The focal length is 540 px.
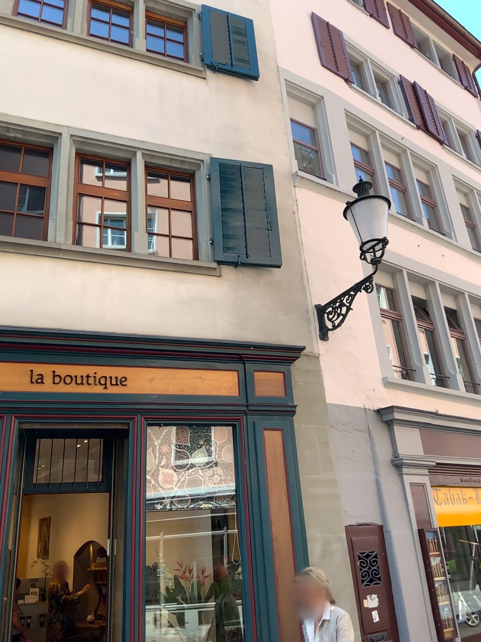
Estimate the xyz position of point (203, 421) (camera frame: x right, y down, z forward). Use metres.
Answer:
(-0.35, 0.93, 4.90)

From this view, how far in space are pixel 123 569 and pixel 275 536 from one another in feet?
4.27

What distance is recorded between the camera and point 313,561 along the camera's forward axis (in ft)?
15.8

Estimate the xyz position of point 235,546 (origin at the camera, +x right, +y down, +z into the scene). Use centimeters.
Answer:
(-5, 199, 469)

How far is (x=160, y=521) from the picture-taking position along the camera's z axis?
4.62 metres

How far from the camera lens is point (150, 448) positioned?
4.66m

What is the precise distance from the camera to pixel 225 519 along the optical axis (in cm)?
478

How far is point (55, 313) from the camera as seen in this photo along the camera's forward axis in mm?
4734

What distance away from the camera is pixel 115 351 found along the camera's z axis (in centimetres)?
475

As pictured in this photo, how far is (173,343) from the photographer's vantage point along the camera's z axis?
4.92 m

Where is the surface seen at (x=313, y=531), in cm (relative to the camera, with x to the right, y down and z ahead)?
(66, 194, 490)

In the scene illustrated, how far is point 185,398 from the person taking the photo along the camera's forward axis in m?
4.85

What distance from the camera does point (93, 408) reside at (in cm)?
454

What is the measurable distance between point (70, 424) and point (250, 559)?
1.90 m
